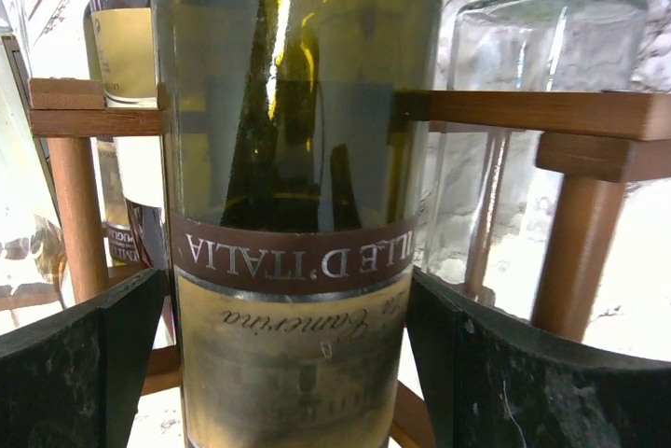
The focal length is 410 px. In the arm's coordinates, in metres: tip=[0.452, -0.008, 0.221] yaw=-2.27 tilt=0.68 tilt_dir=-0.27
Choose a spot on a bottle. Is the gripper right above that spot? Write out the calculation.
Bottle: at (294, 158)
Spot straight below the gripper: (283, 277)
Offset right in the picture ≈ 0.022 m
Offset up in the picture ≈ 0.048 m
Picture right, in the arm's axes = (cos(yaw), sin(yaw)) = (cos(-2.27), sin(-2.27)) = (-0.644, -0.765)
Picture up, in the arm's axes = (-sin(yaw), cos(yaw)) = (0.765, -0.644)
Move = offset right × picture right + offset up × picture up = 0.022 × (-0.644, -0.765) + 0.048 × (0.765, -0.644) = (0.023, -0.048) m
Target = tip + move = (0.452, -0.008) + (0.023, -0.048) = (0.475, -0.056) m
Distance to move = √(0.023² + (-0.048)²) = 0.053 m
Lined up (within 0.02 m)? 0.053 ≥ 0.02, so no
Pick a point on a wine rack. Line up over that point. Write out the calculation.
Wine rack: at (615, 140)
Spot straight below the gripper: (283, 277)
Offset right in the picture ≈ 0.085 m
Offset up in the picture ≈ 0.052 m
Picture right, in the arm's axes = (cos(yaw), sin(yaw)) = (cos(-2.27), sin(-2.27)) = (-0.644, -0.765)
Picture up, in the arm's axes = (-sin(yaw), cos(yaw)) = (0.765, -0.644)
Move = offset right × picture right + offset up × picture up = 0.085 × (-0.644, -0.765) + 0.052 × (0.765, -0.644) = (-0.015, -0.099) m
Target = tip + move = (0.452, -0.008) + (-0.015, -0.099) = (0.437, -0.107) m
Distance to move = √((-0.015)² + (-0.099)²) = 0.100 m
Lined up to begin with (within 0.02 m)? 0.100 ≥ 0.02, so no
